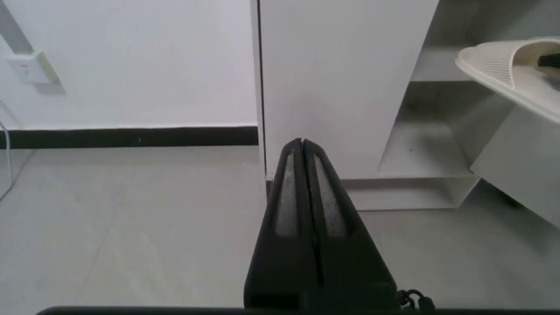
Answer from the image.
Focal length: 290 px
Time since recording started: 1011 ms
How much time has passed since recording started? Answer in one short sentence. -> 1011 ms have passed since recording started.
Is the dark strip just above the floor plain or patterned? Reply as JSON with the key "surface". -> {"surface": "plain"}
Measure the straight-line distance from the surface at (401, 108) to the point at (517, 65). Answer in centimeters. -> Roughly 47.6 cm.
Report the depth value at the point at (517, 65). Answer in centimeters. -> Its depth is about 36.9 cm.
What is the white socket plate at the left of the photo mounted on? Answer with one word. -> Wall
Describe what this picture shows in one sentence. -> A black gripper points out over a pale grey floor towards a white wall and a white cabinet with open shelves, with a cream-coloured curved object at the right edge.
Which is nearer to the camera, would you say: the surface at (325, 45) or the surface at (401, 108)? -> The surface at (325, 45), I think.
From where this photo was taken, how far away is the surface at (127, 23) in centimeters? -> 69.2 cm from the camera.
